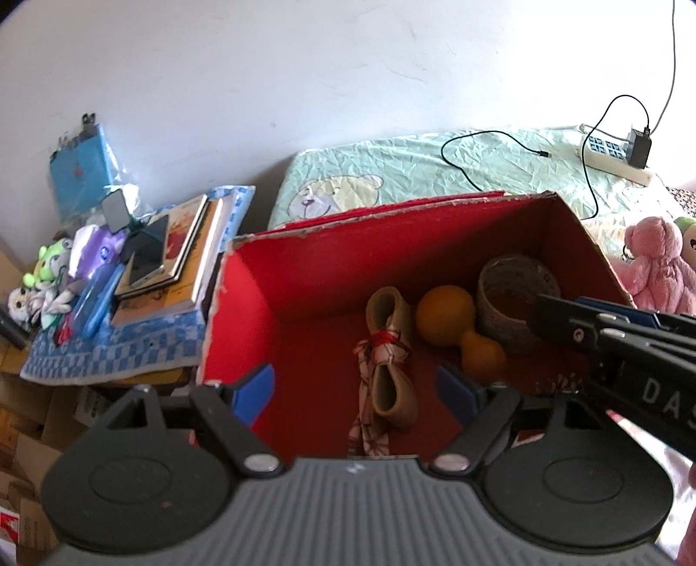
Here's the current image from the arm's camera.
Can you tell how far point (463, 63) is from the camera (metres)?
0.468 metres

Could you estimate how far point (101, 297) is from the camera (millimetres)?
411 millimetres

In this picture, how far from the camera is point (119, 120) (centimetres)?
49.1 centimetres

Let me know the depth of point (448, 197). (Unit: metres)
0.242 metres

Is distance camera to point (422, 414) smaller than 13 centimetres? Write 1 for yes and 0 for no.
0

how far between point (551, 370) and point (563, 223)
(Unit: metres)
0.130 metres

